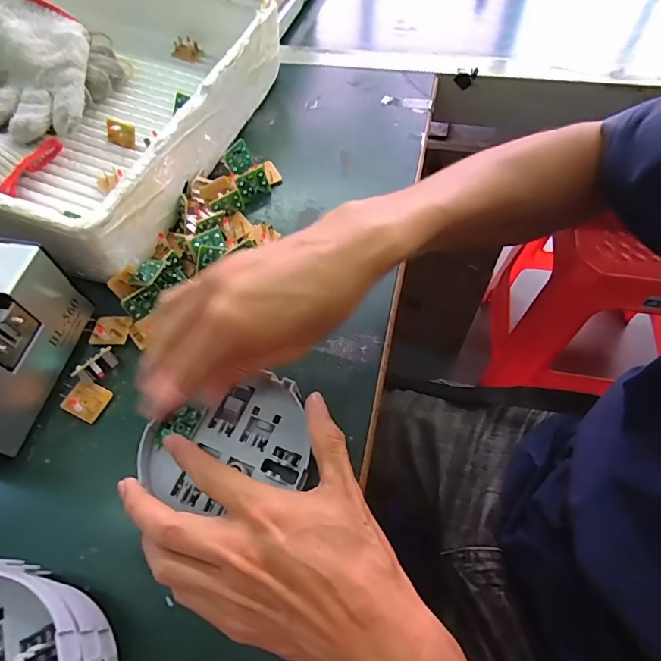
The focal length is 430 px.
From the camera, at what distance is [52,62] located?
40.0 centimetres

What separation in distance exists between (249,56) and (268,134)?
73 mm

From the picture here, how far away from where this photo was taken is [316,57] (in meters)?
0.521

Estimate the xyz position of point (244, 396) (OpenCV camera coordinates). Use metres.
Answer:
(-0.058, 0.045, 0.291)

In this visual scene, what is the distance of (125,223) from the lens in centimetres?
32.5

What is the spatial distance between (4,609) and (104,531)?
0.064 metres

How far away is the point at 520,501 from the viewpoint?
16.61 inches

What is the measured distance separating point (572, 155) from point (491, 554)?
0.354 m

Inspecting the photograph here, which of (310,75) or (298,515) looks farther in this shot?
(310,75)

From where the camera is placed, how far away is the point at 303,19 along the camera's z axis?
1.995ft

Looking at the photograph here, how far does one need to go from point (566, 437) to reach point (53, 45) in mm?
628

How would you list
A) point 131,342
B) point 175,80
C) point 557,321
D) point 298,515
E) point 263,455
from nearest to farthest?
point 298,515, point 263,455, point 131,342, point 175,80, point 557,321

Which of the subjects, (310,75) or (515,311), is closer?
(310,75)

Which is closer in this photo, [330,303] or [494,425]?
[330,303]

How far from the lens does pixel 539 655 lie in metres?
0.367

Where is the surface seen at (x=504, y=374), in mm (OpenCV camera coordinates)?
(410, 105, 1021)

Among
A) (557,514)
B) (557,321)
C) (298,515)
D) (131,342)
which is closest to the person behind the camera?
(298,515)

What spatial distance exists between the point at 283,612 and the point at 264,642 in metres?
0.020

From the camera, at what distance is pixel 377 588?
20.8cm

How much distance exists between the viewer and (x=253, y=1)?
433mm

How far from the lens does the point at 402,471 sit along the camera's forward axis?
1.647 ft

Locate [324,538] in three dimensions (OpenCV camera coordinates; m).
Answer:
(-0.003, 0.104, 0.216)

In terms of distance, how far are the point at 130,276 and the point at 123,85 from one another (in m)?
0.249
